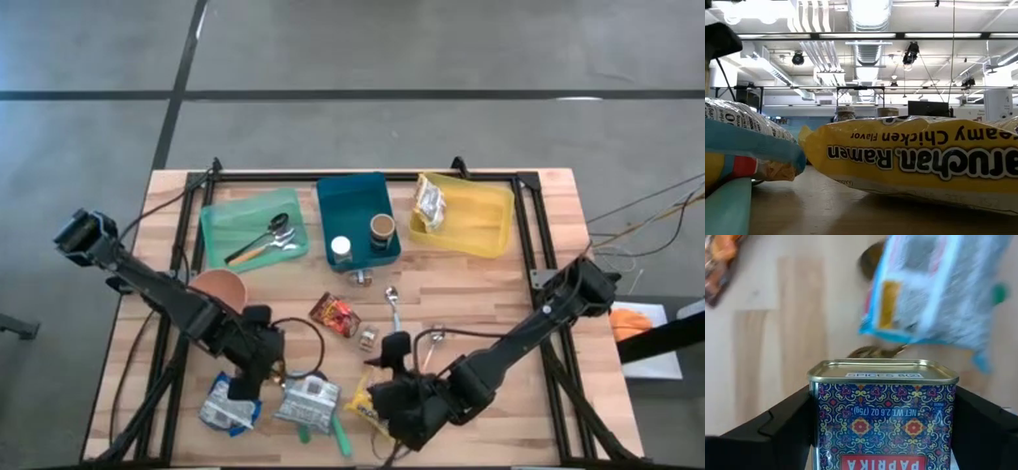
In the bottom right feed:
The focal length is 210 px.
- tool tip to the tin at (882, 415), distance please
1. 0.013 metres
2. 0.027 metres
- 2.
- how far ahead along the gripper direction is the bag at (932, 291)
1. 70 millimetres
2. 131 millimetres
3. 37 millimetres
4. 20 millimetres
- 1.
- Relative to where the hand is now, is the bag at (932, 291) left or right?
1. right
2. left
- 1.
